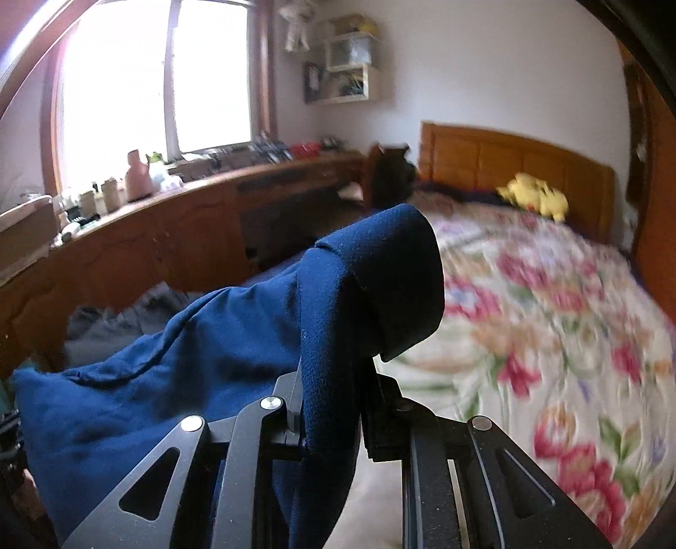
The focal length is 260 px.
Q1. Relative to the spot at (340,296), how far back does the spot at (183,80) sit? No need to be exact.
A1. 0.91 meters.

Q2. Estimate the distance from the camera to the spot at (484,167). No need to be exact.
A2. 1.42 meters.

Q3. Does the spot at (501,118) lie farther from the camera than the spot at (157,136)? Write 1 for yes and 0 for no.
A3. 1

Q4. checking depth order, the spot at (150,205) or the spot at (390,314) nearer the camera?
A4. The spot at (390,314).

